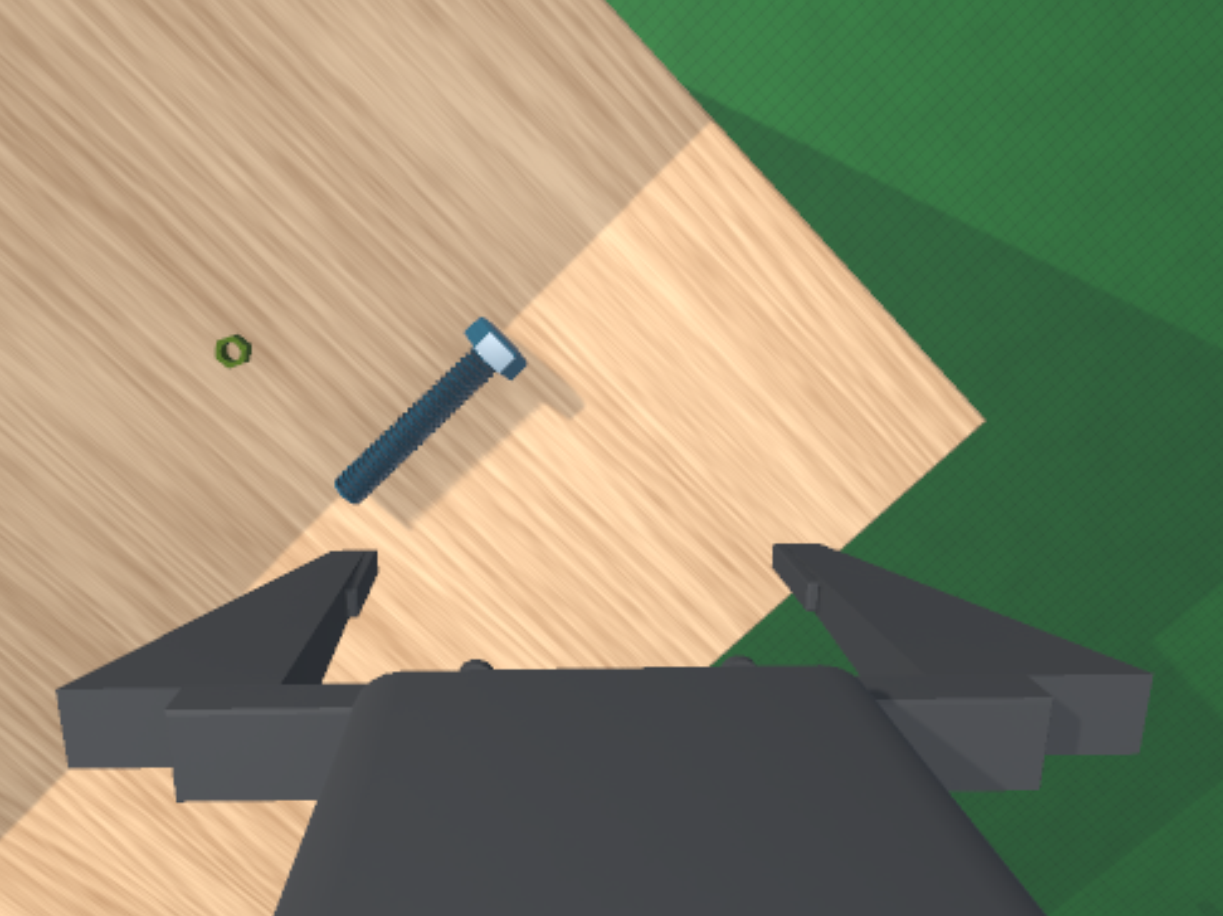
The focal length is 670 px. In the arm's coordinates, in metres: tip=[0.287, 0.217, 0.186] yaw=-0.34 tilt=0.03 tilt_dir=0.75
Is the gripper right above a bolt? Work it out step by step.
Bolt: at (431, 408)
Spot straight below the gripper: (544, 410)
Gap right in the image ≈ -0.048 m
Gap up in the image ≈ 0.005 m
Image right, in the arm's axes = (cos(yaw), sin(yaw)) = (cos(-0.34), sin(-0.34)) = (0.943, -0.333)
Image up, in the arm's axes = (-sin(yaw), cos(yaw)) = (0.333, 0.943)
Move = gap right * image right + gap up * image up = -0.048 * (0.943, -0.333) + 0.005 * (0.333, 0.943) = (-0.044, 0.021) m
New position = tip + move = (0.287, 0.217) + (-0.044, 0.021) = (0.243, 0.238) m
Distance to move = sqrt((-0.044)^2 + 0.021^2) = 0.049 m
Lined up (within 0.02 m)? 0.049 >= 0.02, so no
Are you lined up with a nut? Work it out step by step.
Nut: at (242, 351)
Spot straight below the gripper: (544, 410)
Gap right in the image ≈ -0.129 m
Gap up in the image ≈ 0.030 m
Image right, in the arm's axes = (cos(yaw), sin(yaw)) = (cos(-0.34), sin(-0.34)) = (0.943, -0.333)
Image up, in the arm's axes = (-sin(yaw), cos(yaw)) = (0.333, 0.943)
Move = gap right * image right + gap up * image up = -0.129 * (0.943, -0.333) + 0.030 * (0.333, 0.943) = (-0.112, 0.071) m
New position = tip + move = (0.287, 0.217) + (-0.112, 0.071) = (0.175, 0.288) m
Distance to move = sqrt((-0.112)^2 + 0.071^2) = 0.133 m
Lined up (within 0.02 m)? 0.133 >= 0.02, so no
